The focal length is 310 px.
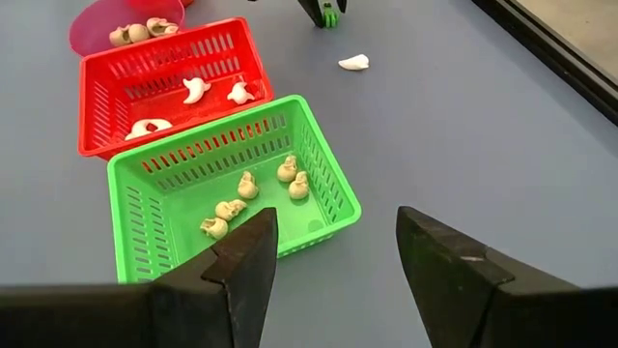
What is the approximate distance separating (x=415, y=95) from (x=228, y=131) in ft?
0.61

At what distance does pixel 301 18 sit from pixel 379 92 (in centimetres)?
14.5

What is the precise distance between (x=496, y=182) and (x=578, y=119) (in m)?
0.11

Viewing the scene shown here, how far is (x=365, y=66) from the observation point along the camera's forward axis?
32.7 centimetres

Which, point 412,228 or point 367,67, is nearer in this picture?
point 412,228

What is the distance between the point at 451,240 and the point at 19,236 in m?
0.34

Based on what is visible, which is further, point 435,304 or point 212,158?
point 212,158

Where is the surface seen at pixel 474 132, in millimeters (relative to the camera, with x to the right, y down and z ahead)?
(152, -39, 285)

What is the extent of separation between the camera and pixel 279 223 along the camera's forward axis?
25.2cm

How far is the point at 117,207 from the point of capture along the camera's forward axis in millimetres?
202

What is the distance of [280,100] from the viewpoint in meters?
0.24

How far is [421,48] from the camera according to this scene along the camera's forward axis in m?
0.34

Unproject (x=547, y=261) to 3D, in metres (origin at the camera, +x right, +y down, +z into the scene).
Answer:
(0.177, 0.063, 0.229)

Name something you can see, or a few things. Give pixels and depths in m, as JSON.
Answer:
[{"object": "green basket", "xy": [227, 188], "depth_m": 0.268}]

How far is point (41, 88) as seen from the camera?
1.129ft

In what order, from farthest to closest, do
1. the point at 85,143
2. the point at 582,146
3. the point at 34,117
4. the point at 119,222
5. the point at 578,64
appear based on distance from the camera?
the point at 34,117
the point at 578,64
the point at 582,146
the point at 85,143
the point at 119,222

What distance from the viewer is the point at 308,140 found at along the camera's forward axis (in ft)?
0.80

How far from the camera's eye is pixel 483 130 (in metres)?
0.29
